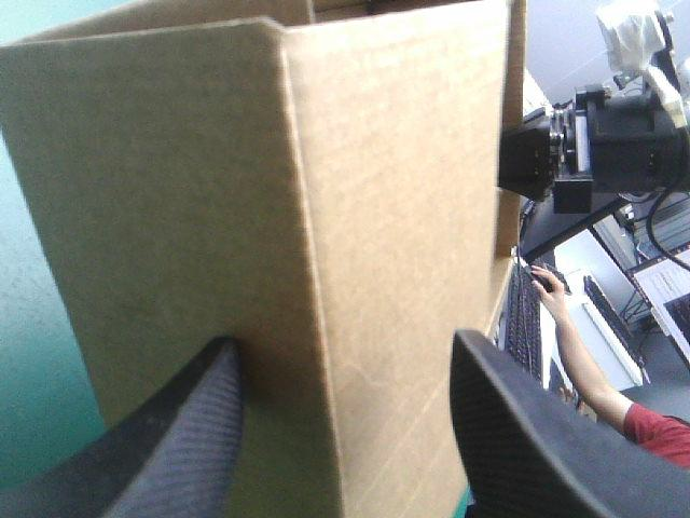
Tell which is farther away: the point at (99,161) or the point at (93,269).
point at (93,269)
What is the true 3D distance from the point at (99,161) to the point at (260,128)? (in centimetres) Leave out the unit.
4.8
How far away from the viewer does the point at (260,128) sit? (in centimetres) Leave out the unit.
9.0
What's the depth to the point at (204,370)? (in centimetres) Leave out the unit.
9.8
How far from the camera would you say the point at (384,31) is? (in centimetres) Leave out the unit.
10.7
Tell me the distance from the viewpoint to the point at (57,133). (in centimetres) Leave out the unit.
12.2
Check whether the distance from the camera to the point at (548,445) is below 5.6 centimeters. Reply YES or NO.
NO
